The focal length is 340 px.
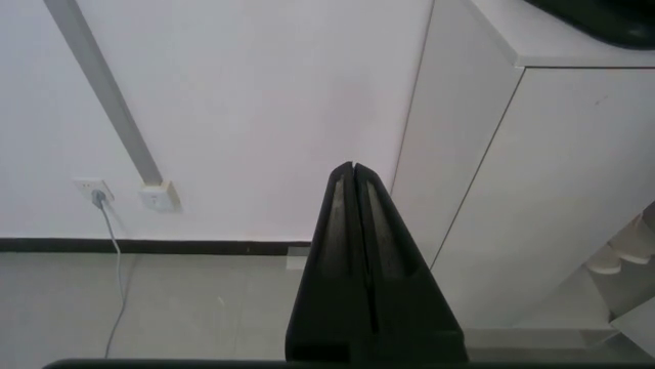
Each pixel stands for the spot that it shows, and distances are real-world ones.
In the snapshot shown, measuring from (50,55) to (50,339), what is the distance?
74.7cm

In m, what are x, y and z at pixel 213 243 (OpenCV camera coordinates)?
(-0.333, 0.164, 0.999)

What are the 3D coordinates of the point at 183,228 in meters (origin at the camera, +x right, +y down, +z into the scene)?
(-0.404, 0.114, 0.957)

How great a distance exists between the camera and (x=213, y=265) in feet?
3.343

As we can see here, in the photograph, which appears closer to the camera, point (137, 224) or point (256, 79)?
point (256, 79)

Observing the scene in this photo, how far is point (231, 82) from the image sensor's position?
63.1 cm

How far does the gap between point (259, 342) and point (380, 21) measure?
2.637 feet

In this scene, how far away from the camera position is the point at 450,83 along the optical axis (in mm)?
451

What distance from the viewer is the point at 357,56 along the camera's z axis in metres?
0.591

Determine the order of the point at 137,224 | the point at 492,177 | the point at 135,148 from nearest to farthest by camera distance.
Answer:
the point at 492,177 < the point at 135,148 < the point at 137,224

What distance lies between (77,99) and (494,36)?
2.424 feet

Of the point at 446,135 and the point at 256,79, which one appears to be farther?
the point at 256,79

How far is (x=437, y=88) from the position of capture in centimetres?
50.2

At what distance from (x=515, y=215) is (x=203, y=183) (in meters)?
0.674

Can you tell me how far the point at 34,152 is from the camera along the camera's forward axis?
76.5 cm

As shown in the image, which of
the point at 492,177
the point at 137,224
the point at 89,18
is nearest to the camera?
the point at 492,177

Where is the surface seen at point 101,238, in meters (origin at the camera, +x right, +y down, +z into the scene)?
(-0.669, 0.150, 1.003)

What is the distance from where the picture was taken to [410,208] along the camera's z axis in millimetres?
650

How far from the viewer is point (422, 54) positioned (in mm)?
584

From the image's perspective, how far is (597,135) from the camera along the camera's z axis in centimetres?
34.3

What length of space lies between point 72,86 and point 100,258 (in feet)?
1.995

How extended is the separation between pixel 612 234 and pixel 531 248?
11.2 cm

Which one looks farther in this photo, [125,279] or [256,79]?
[125,279]
